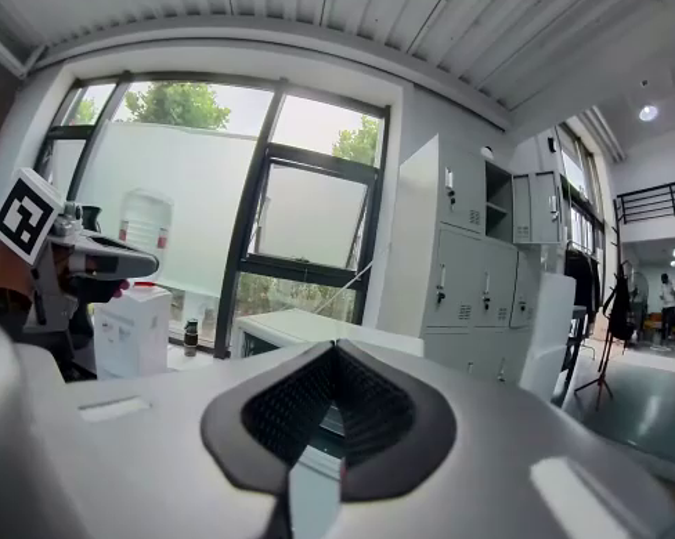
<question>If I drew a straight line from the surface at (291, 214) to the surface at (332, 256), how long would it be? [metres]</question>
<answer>approximately 0.45 meters</answer>
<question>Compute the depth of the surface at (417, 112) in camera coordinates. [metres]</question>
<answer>approximately 1.23 meters</answer>
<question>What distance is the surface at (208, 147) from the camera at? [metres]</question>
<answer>approximately 1.24 meters</answer>
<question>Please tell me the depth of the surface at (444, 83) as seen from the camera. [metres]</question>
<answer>approximately 1.15 meters</answer>
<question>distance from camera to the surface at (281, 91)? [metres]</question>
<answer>approximately 1.25 meters</answer>
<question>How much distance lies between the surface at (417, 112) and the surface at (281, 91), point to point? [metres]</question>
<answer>approximately 1.06 meters</answer>
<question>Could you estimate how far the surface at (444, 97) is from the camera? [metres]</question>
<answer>approximately 1.28 meters</answer>
